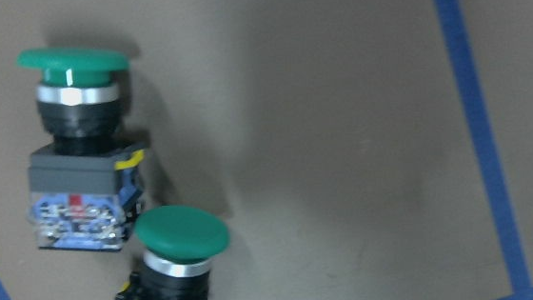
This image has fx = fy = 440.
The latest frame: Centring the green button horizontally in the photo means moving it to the right.
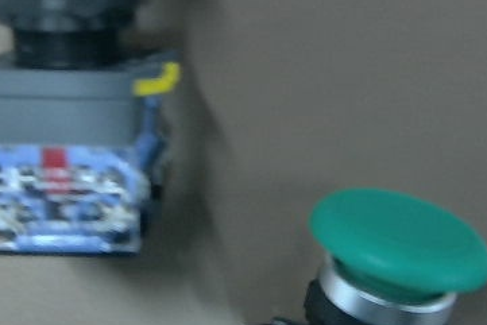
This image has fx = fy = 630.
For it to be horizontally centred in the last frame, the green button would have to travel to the left.
